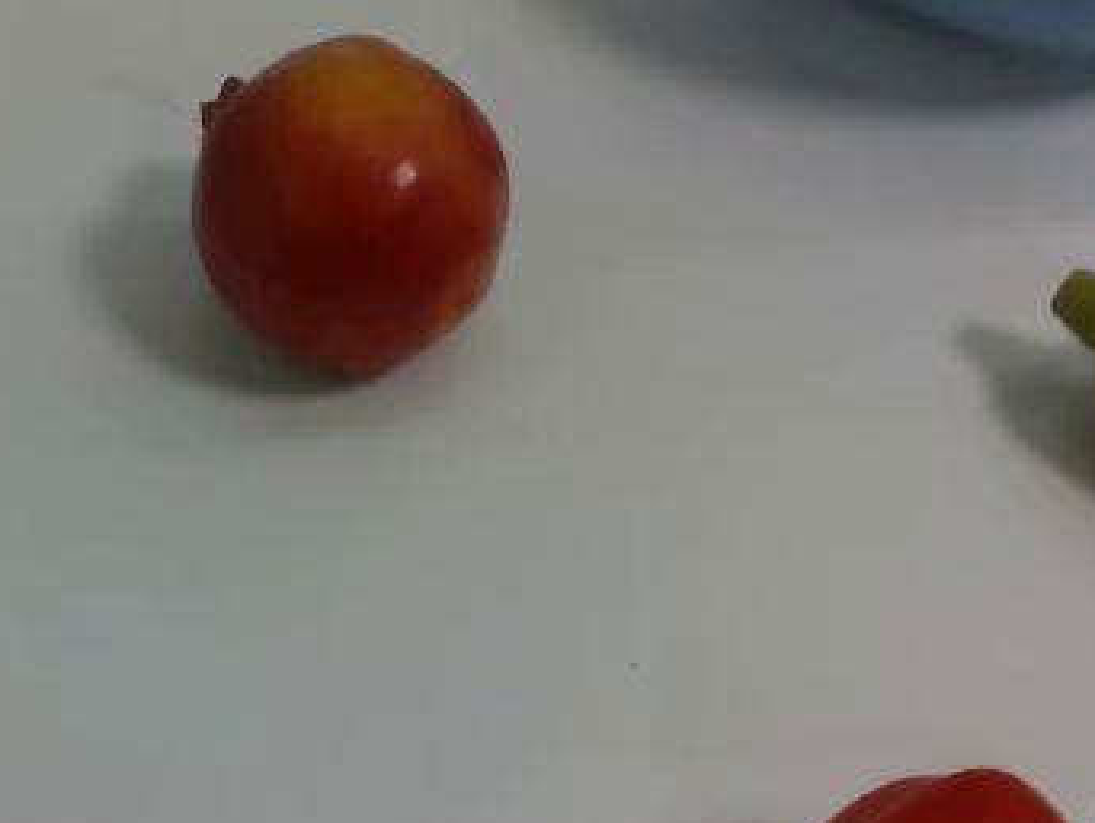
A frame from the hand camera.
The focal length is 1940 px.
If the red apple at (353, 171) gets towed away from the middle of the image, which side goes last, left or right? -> Right
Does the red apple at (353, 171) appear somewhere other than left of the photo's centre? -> No
